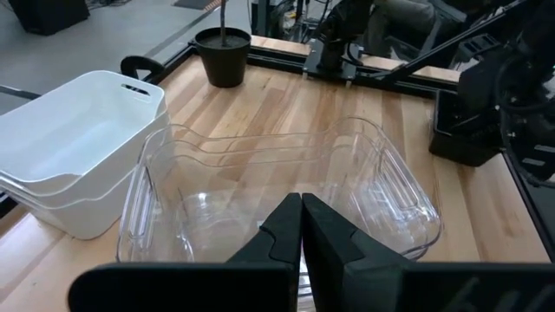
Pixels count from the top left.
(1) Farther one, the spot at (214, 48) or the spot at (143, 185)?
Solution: The spot at (214, 48).
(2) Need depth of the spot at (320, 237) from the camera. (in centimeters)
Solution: 7.4 cm.
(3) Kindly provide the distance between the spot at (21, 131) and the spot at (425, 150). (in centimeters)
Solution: 63.3 cm.
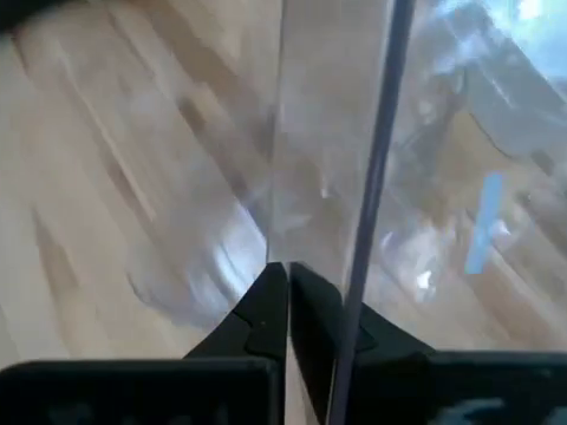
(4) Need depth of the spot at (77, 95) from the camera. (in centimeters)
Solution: 43.6 cm.
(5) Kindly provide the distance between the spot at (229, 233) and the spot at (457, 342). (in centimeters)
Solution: 23.1 cm.
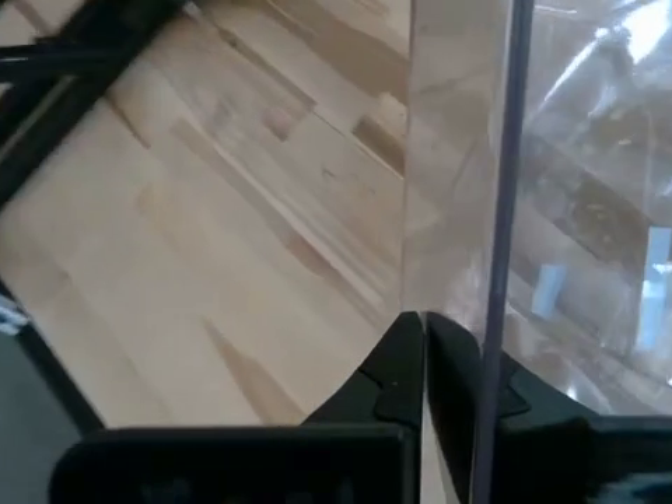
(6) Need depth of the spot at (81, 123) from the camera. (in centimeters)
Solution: 46.2 cm.
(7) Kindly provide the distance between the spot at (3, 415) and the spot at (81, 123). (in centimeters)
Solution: 27.4 cm.
